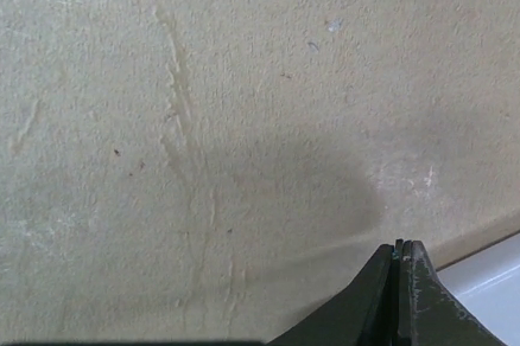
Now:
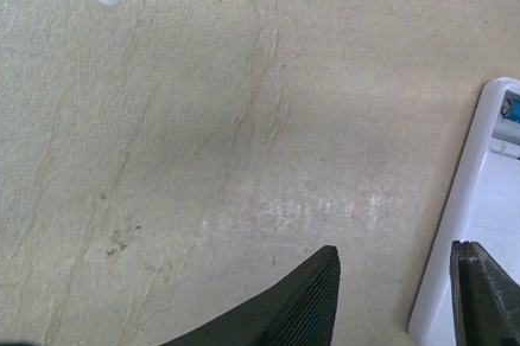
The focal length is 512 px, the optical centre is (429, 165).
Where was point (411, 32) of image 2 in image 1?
[400, 152]
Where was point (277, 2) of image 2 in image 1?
[207, 160]
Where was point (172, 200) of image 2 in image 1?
out of view
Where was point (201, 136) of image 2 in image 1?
[140, 329]
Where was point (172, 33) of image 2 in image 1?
[76, 227]
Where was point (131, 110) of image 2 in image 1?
[45, 320]
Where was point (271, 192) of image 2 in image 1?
out of view
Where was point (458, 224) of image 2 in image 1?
out of view
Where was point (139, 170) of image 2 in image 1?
out of view
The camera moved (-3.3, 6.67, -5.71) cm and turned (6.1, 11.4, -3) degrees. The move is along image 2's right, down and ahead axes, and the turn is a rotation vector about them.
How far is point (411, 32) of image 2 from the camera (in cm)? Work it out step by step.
In image 1: (400, 152)
Lens distortion: small
Corrected for the turn = (400, 152) rotated by (-6.1, -11.4, 3) degrees = (294, 203)
Parallax in y = 203 - 32 = 171 px
Pixels from centre = 203 - 165 = 38 px
Depth = (focal length * move down - pixels from centre * move ahead) / parallax = (512 * 6.67 - 38 * (-5.71)) / 171 = (3415.04 - (-216.98)) / 171 = 3632.02 / 171 = 21.2 cm
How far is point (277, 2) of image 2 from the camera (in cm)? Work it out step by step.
In image 1: (207, 160)
Lens distortion: small
Corrected for the turn = (207, 160) rotated by (-6.1, -11.4, 3) degrees = (71, 202)
Parallax in x = 71 - 277 = -206 px
Pixels from centre = 71 - 429 = -358 px
Depth = (focal length * move right - pixels from centre * move ahead) / parallax = (512 * (-3.3) - (-358) * (-5.71)) / (-206) = (-1689.6 - 2044.18) / (-206) = -3733.78 / (-206) = 18.1 cm
